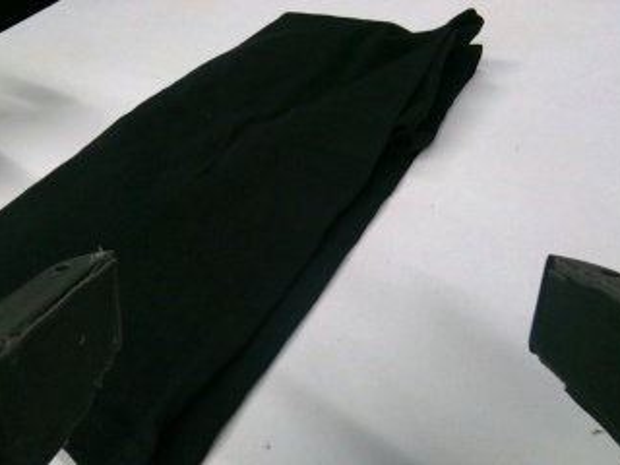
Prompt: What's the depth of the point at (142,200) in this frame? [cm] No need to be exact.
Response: about 25 cm

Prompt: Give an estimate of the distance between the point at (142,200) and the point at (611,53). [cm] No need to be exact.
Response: about 30 cm

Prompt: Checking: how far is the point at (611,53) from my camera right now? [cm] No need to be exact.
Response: about 27 cm

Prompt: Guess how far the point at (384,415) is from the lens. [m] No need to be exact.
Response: about 0.15 m

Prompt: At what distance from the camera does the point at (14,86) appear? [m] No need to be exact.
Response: about 0.40 m

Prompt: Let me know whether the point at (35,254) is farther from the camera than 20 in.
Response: no

